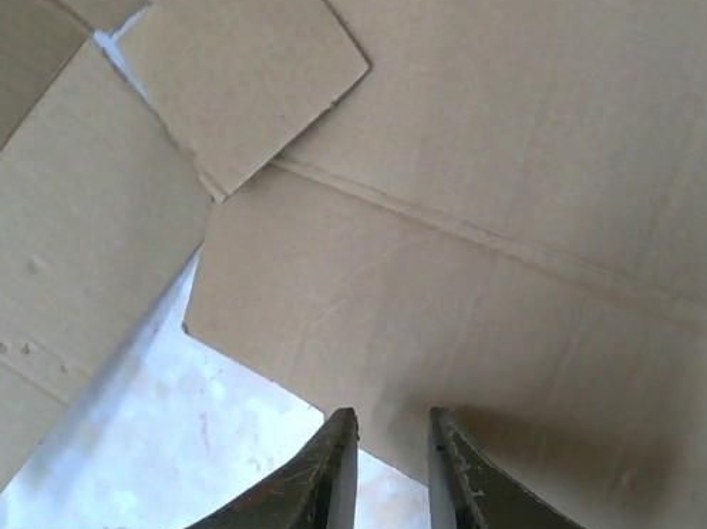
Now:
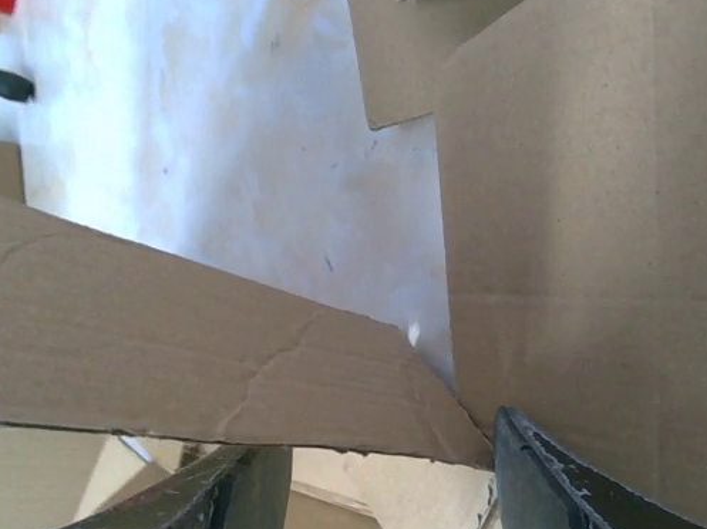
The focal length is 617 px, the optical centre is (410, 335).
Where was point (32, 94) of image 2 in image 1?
out of view
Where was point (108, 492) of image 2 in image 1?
[62, 171]
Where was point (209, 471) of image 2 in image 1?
on the gripper
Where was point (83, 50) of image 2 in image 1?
out of view
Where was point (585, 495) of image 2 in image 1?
on the gripper
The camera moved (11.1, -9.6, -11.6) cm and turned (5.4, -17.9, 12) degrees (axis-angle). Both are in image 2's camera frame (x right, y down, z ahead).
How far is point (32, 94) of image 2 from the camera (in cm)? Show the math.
Same point in image 1: out of view, so can't triangulate
Depth by eye ~ 41.9 cm
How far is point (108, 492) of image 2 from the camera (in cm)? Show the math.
Same point in image 1: (62, 171)
Lens distortion: small
Without the rotation = (62, 171) rotated by (-5.4, 17.9, -12) degrees = (270, 294)
Parallax in y = 294 - 492 = -198 px
Pixels from centre = 294 - 335 = -41 px
Depth = (focal length * move down - pixels from centre * move ahead) / parallax = (617 * (-9.6) - (-41) * (-11.6)) / (-198) = (-5923.2 - 475.6) / (-198) = -6398.8 / (-198) = 32.3 cm
